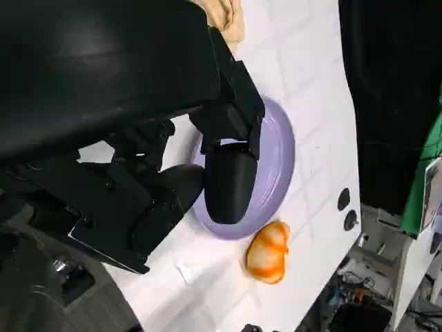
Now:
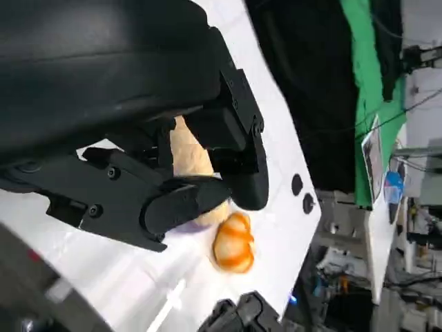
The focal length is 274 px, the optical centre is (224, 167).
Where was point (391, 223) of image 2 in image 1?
[430, 253]
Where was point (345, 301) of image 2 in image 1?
[356, 312]
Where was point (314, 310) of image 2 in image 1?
[325, 318]
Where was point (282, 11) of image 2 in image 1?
[375, 1]
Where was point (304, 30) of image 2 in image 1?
[395, 28]
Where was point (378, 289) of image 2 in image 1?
[400, 315]
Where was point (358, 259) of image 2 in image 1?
[381, 276]
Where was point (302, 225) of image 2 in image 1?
[338, 240]
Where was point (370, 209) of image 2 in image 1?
[415, 237]
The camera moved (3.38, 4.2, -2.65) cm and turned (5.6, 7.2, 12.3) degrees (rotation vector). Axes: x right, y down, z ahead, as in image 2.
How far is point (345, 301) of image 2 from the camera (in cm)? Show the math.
Same point in image 1: (356, 312)
Lens distortion: small
Corrected for the turn = (356, 312) rotated by (-5.6, -7.2, -12.3) degrees = (351, 310)
Parallax in y = 310 − 301 = 9 px, too small to triangulate
Depth by eye ≈ 164.4 cm
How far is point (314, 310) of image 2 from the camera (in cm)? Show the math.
Same point in image 1: (325, 318)
Lens distortion: small
Corrected for the turn = (325, 318) rotated by (-5.6, -7.2, -12.3) degrees = (325, 325)
Parallax in y = 325 − 310 = 15 px
Pixels from centre = 325 − 167 = 158 px
Depth = (focal length × move down − pixels from centre × move ahead) / parallax = (274 × 4.2 − 158 × (-2.65)) / 15 = (1150.8 − (-418.7)) / 15 = 1569.5 / 15 = 104.6 cm
